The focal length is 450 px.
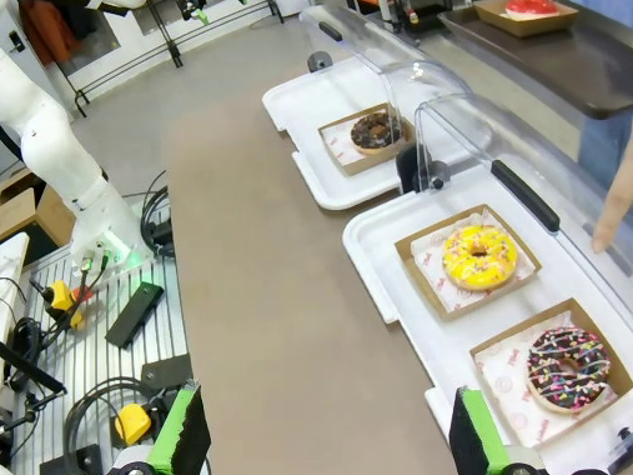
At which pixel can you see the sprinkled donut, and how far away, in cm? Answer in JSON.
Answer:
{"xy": [568, 368], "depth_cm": 39.8}

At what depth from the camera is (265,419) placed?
19.60 inches

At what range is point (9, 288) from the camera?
0.974 meters

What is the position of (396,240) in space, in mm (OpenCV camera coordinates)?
(104, 3, 583)

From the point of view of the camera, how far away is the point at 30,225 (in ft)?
7.185

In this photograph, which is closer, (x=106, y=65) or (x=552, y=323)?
(x=552, y=323)

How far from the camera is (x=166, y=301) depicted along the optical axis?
877 millimetres

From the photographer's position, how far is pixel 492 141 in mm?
431

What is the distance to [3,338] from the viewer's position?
0.856m

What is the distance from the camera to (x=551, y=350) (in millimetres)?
413

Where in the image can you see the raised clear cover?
(523,194)

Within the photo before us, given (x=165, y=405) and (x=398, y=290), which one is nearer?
(x=398, y=290)

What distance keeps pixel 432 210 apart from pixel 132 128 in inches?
119.36

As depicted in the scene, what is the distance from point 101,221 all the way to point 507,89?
7.227 ft

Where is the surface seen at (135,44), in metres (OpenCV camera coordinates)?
(-1.670, -1.833, 3.758)

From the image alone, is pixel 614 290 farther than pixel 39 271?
No

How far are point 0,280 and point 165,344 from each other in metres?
0.596

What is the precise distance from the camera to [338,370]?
0.517 metres

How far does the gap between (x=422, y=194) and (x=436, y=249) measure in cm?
9.8
